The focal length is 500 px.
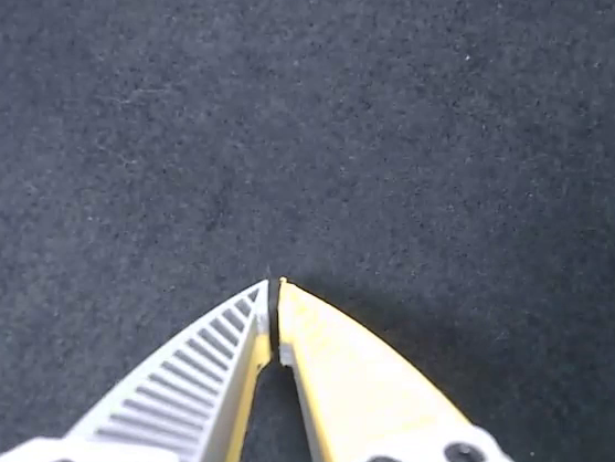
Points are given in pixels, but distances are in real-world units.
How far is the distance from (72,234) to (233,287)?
0.043 meters

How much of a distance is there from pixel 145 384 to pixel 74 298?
49 mm

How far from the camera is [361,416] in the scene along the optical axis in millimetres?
81

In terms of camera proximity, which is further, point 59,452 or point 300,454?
point 300,454

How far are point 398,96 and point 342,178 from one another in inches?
1.06

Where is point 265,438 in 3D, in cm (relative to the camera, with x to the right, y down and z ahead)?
(-1.0, 5.2, 12.7)

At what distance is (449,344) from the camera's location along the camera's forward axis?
0.132 m

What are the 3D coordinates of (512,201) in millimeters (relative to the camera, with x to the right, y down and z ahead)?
(54, -8, 134)

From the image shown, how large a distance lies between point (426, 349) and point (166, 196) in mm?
78

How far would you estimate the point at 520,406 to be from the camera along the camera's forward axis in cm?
13.2

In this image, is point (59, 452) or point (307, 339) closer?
point (59, 452)

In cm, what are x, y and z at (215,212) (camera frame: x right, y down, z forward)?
(-2.4, -0.5, 13.1)

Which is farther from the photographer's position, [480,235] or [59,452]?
[480,235]

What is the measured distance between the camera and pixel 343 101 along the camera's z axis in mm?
135

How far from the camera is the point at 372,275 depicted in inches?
5.16

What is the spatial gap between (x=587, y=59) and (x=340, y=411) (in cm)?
12.0

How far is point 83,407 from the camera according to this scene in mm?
126

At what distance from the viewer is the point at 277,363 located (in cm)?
12.7

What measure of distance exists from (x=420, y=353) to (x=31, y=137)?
0.115 meters

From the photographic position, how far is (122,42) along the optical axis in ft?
0.429

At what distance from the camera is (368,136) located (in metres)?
0.135
